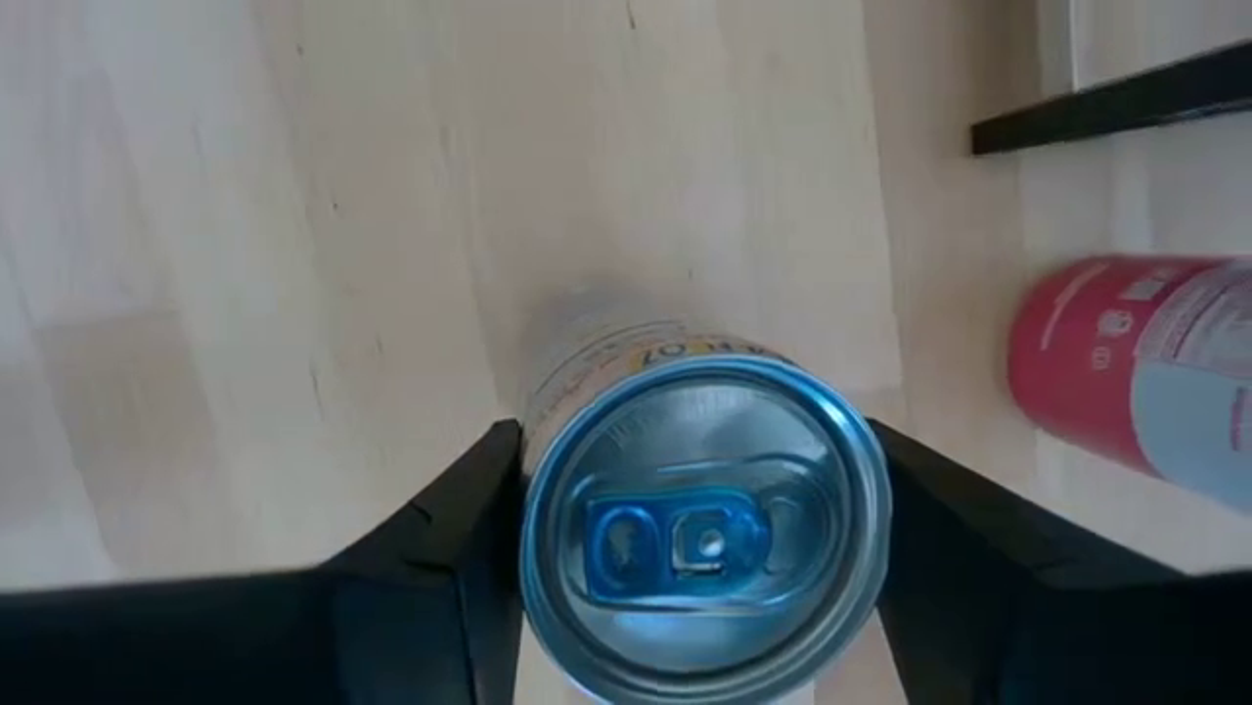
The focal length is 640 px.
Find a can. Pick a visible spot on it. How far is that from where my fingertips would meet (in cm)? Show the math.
Where the fingertips would meet: pixel (686, 459), depth ~ 10.9 cm
Can: pixel (1131, 326), depth ~ 17.0 cm
Ahead = object depth - fingertip depth = 17.0 - 10.9 = 6.1 cm
Right of the fingertips ~ 12.6 cm
Down from the fingertips ~ -2.5 cm
Total distance = sqrt(ahead**2 + right**2 + down**2) = sqrt(6.1**2 + 12.6**2 + (-2.5)**2) = 14.2 cm
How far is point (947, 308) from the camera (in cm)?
21.9
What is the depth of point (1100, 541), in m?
0.07
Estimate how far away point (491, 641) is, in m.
0.08
